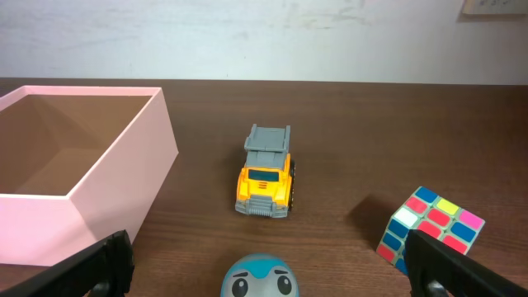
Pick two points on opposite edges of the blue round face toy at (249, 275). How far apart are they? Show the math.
Physical span ≈ 5.1 cm
Edge pixels: (225, 275), (294, 275)
Span in pixels = 294 - 225 = 69 px
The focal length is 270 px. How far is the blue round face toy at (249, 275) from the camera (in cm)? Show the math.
Distance = focal length × physical span / span in pixels = 270 × 5.1 / 69 = 20.0 cm
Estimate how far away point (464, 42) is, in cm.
53.4
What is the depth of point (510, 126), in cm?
44.9
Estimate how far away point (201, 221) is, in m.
0.298
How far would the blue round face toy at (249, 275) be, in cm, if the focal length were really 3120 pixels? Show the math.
Distance = focal length × physical span / span in pixels = 3120 × 5.1 / 69 = 230.6 cm
